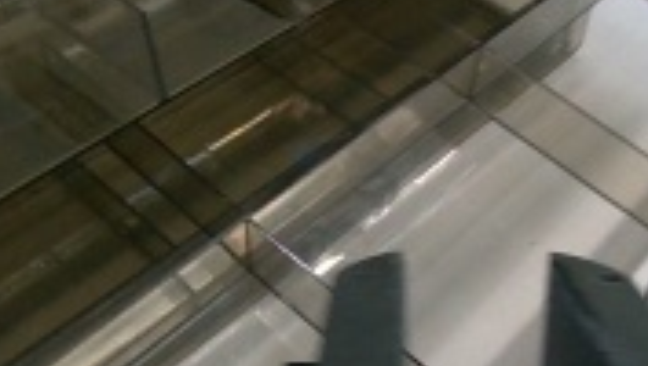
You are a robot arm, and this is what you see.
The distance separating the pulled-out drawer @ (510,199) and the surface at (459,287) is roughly 3.5 cm.
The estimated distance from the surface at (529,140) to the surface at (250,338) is 10.6 cm.
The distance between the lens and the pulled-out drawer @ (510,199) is 22.6 cm.
